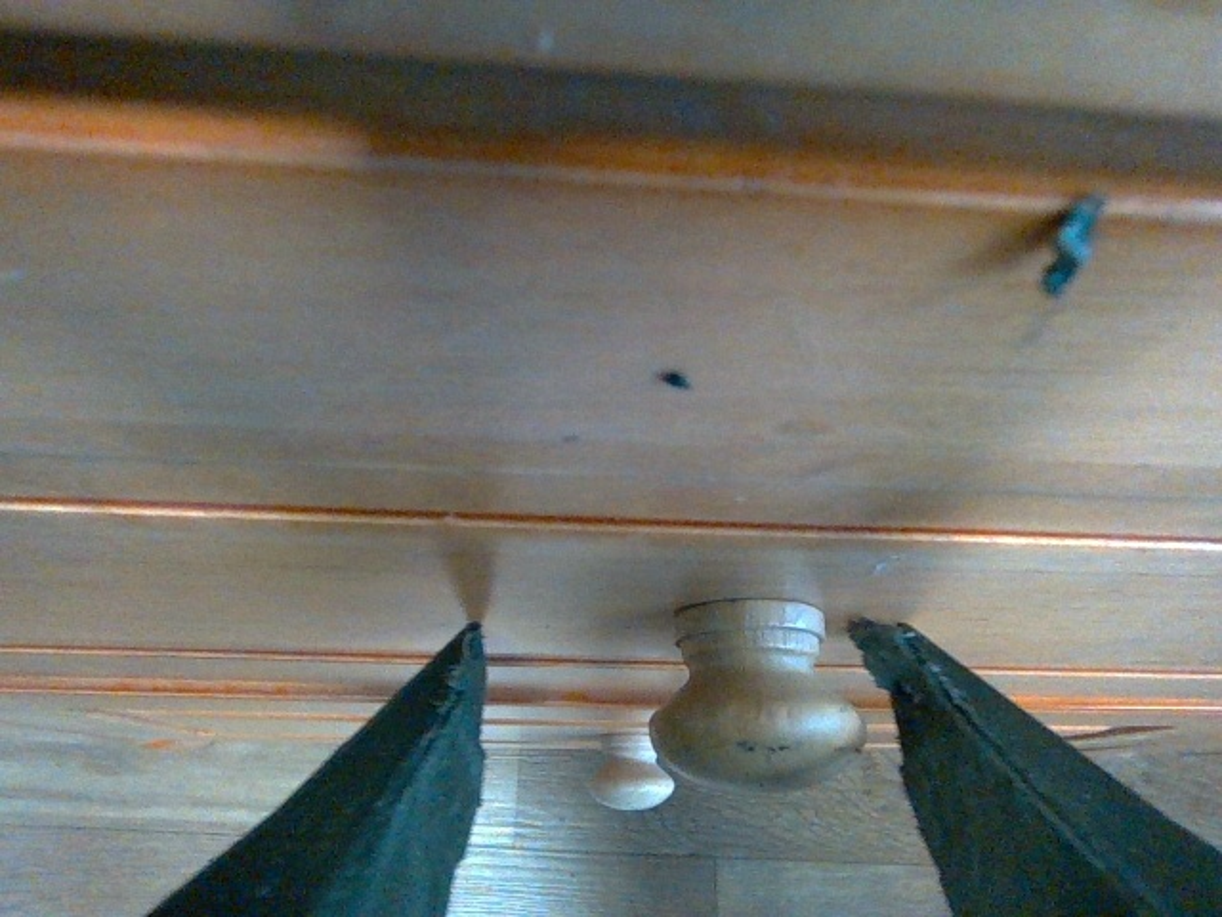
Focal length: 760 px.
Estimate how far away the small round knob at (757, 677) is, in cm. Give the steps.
Actual span ≈ 2.1 cm
Opposite edges: (757, 600), (757, 788)
Span in the image = 788 - 600 = 188 px
Distance from the camera = focal length × actual span / span in the image = 760 × 2.1 / 188 = 8.5 cm
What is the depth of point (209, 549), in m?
0.076
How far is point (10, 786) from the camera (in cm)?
38.1
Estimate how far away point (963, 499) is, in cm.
6.5
